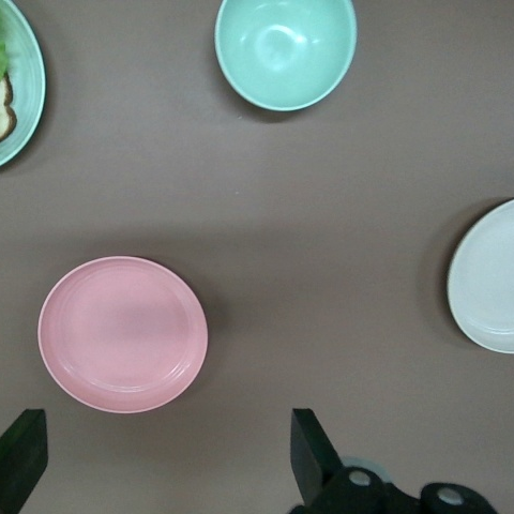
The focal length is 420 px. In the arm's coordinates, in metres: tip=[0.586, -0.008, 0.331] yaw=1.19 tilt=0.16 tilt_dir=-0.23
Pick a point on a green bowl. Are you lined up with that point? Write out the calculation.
Green bowl: at (284, 50)
Where the gripper would land: (179, 243)
Error right in the image ≈ 0.116 m
Error up in the image ≈ 0.207 m
Image right, in the arm's axes = (cos(yaw), sin(yaw)) = (cos(1.19), sin(1.19)) = (0.372, 0.928)
Image up, in the arm's axes = (-sin(yaw), cos(yaw)) = (-0.928, 0.372)
Move = error right * image right + error up * image up = 0.116 * (0.372, 0.928) + 0.207 * (-0.928, 0.372) = (-0.149, 0.185) m
Target = tip + move = (0.586, -0.008) + (-0.149, 0.185) = (0.437, 0.177) m
Distance to move = sqrt((-0.149)^2 + 0.185^2) = 0.238 m
Lined up (within 0.02 m)? 0.238 >= 0.02, so no
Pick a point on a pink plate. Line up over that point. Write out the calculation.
Pink plate: at (122, 327)
Where the gripper would land: (179, 243)
Error right in the image ≈ -0.073 m
Error up in the image ≈ -0.101 m
Image right, in the arm's axes = (cos(yaw), sin(yaw)) = (cos(1.19), sin(1.19)) = (0.372, 0.928)
Image up, in the arm's axes = (-sin(yaw), cos(yaw)) = (-0.928, 0.372)
Move = error right * image right + error up * image up = -0.073 * (0.372, 0.928) + (-0.101) * (-0.928, 0.372) = (0.067, -0.105) m
Target = tip + move = (0.586, -0.008) + (0.067, -0.105) = (0.653, -0.113) m
Distance to move = sqrt(0.067^2 + (-0.105)^2) = 0.125 m
Already lined up (within 0.02 m)? 0.125 >= 0.02, so no
